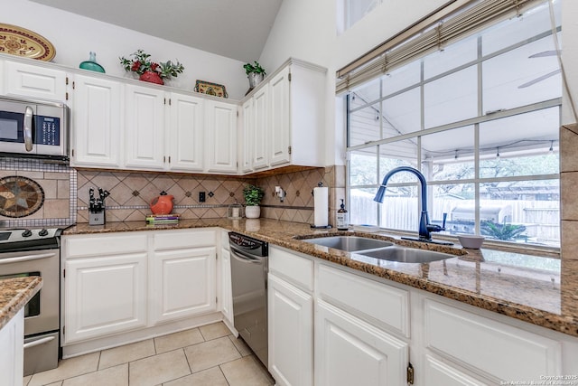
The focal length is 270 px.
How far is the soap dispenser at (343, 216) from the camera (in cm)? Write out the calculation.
Opposite edges: (342, 198), (342, 230)
Real size ~ 24.4 cm
Size in the image = 230 - 198 = 32 px
Depth = focal length * real size / size in the image = 270 * 24.4 / 32 = 205.9 cm
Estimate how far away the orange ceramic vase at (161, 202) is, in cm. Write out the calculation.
Opposite edges: (149, 203), (173, 203)
Real size ~ 23.9 cm
Size in the image = 173 - 149 = 24 px
Depth = focal length * real size / size in the image = 270 * 23.9 / 24 = 268.9 cm
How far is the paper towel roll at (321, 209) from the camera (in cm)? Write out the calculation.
Opposite edges: (320, 186), (321, 227)
Real size ~ 31.8 cm
Size in the image = sqrt((321 - 320)**2 + (227 - 186)**2) = 41 px
Depth = focal length * real size / size in the image = 270 * 31.8 / 41 = 209.4 cm
